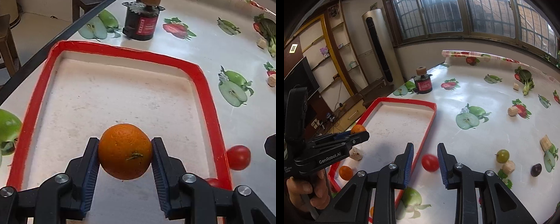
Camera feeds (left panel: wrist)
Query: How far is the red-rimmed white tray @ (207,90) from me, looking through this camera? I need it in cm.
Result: 24.0
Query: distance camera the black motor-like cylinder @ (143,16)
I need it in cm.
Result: 28.1
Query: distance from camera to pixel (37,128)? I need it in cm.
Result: 17.9
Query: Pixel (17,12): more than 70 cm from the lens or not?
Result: Yes.
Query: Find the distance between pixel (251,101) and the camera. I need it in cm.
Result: 28.9
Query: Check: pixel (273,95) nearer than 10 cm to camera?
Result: No.
